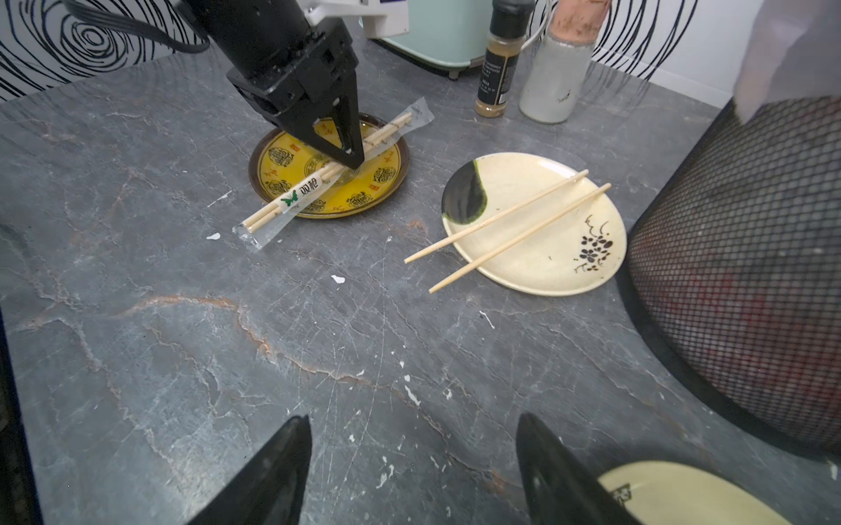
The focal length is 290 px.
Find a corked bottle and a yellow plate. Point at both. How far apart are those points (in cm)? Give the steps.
Corked bottle: pixel (562, 59), depth ≈ 30.9 cm
Yellow plate: pixel (284, 161), depth ≈ 29.9 cm
Difference in the image plane ≈ 30.6 cm
Depth difference = 30.9 − 29.9 = 1.0 cm
Distance = √(difference in the image plane² + depth difference²) = √(30.6² + 1.0²) = 30.6 cm
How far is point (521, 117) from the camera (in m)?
0.365
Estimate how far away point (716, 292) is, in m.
0.160
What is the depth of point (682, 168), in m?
0.191
